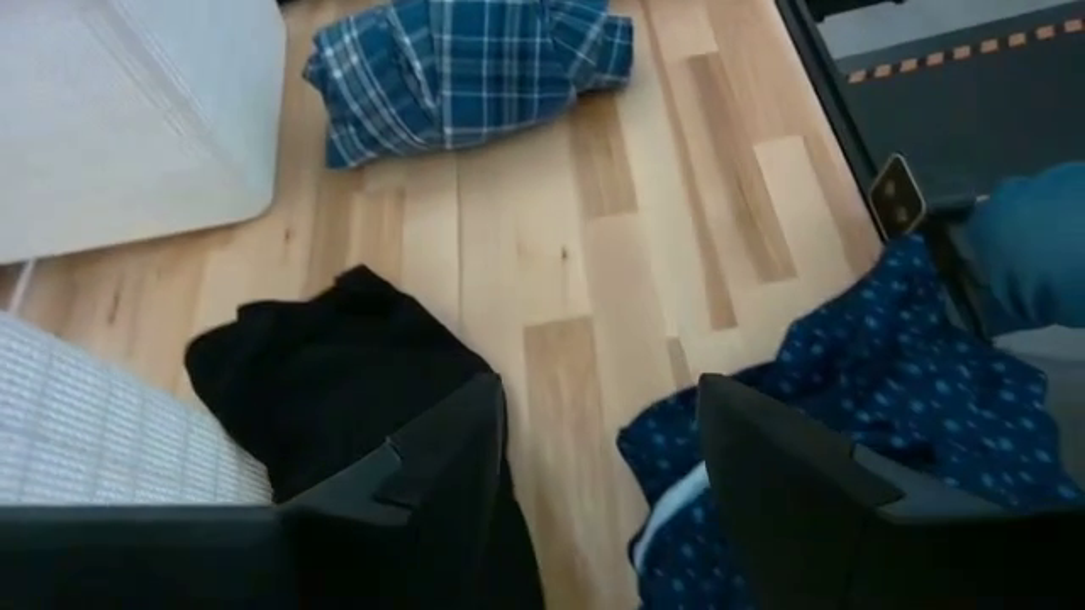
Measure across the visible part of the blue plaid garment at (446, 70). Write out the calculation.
True size ≈ 23.7 cm
Opposite edges: (321, 92), (631, 39)
Size in the image = √((631 − 321)² + (92 − 39)²) = 314 px
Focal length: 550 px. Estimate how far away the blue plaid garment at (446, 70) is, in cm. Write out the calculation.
Depth = focal length × true size / size in the image = 550 × 23.7 / 314 = 41.5 cm
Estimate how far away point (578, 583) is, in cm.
30.0
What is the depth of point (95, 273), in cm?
47.1
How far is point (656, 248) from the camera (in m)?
0.38
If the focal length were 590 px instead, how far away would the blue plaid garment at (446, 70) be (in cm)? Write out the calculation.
Depth = focal length × true size / size in the image = 590 × 23.7 / 314 = 44.5 cm
